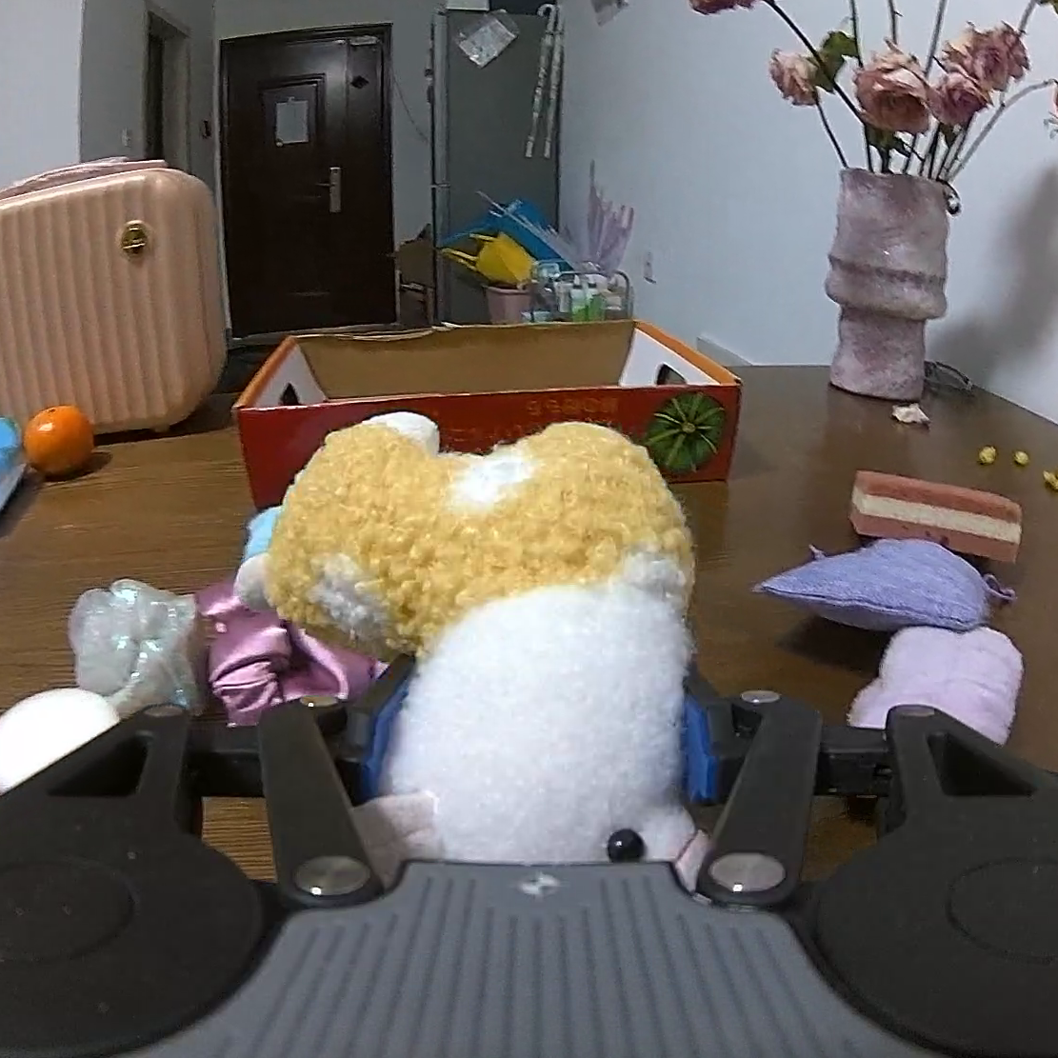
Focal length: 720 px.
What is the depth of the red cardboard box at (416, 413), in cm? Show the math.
True size ≈ 32.4 cm
Endpoints: (237, 425), (739, 393)
Apparent size = √((739 − 237)² + (425 − 393)²) = 503 px
Distance = focal length × true size ÷ apparent size = 720 × 32.4 ÷ 503 = 46.4 cm
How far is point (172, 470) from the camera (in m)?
0.507
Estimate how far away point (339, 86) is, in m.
4.062
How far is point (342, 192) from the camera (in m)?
4.377
